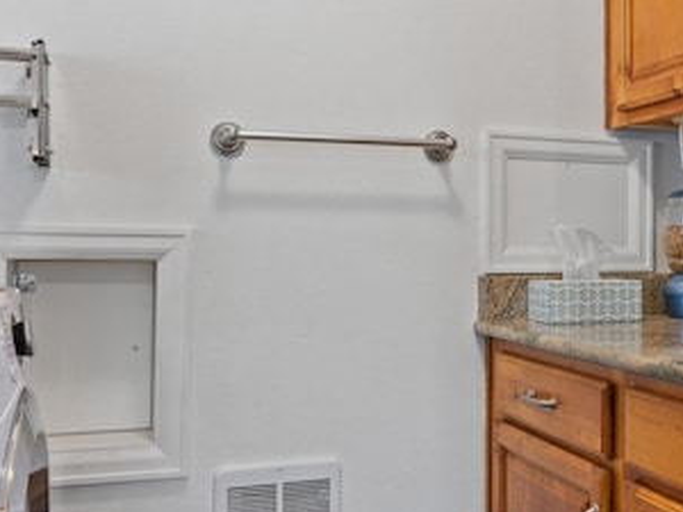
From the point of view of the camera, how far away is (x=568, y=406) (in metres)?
1.43

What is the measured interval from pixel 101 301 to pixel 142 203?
0.23m

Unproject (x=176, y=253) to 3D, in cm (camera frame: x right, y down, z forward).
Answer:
(-34, 0, 168)

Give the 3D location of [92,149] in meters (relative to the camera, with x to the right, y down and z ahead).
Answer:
(-0.49, -0.21, 1.66)

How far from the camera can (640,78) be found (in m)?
1.83

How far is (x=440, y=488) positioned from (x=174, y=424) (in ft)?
2.06

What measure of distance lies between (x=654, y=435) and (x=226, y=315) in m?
0.92

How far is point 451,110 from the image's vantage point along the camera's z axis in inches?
73.0

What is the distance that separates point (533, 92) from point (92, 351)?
1.18m

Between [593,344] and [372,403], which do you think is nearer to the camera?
[593,344]

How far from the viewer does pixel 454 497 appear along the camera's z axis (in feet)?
5.91

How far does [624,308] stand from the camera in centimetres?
176

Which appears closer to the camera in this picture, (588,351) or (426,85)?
(588,351)

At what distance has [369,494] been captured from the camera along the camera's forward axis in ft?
5.76

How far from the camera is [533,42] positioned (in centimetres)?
191

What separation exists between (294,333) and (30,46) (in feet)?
2.51

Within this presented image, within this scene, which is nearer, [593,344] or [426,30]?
[593,344]

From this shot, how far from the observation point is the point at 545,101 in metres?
1.92

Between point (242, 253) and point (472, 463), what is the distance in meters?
0.73

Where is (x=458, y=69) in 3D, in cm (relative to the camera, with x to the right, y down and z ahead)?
(28, -43, 186)

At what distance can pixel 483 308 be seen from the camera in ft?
6.04
